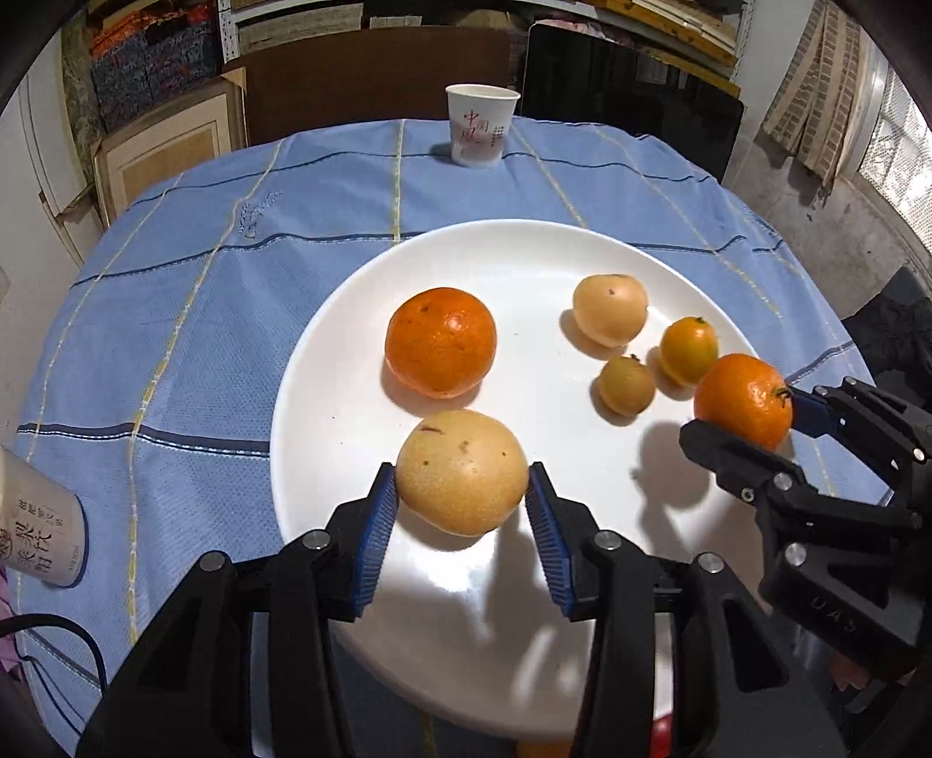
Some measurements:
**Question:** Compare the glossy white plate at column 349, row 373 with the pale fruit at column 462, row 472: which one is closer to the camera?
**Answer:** pale fruit

